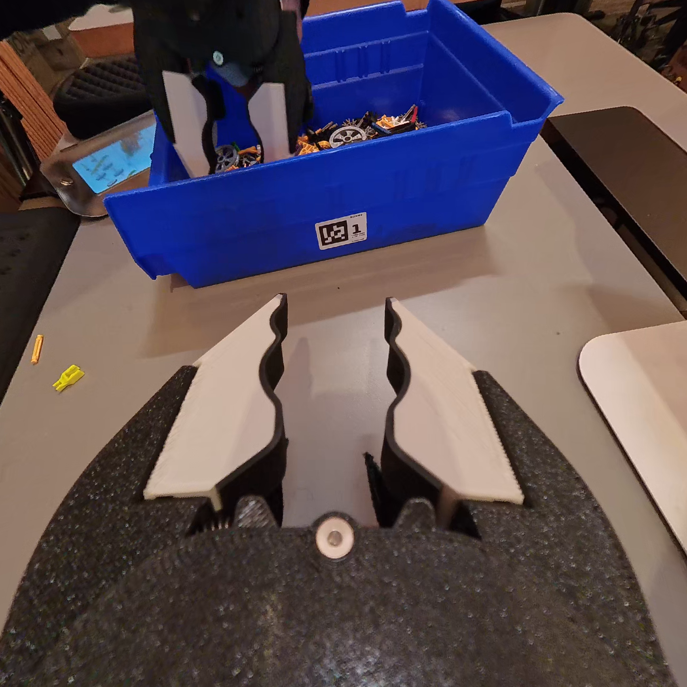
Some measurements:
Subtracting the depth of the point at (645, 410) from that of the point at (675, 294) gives 2.1 inches.
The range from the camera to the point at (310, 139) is 13.5 inches.
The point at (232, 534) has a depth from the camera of 2.1 inches.
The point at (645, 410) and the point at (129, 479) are 10.4 inches apart.
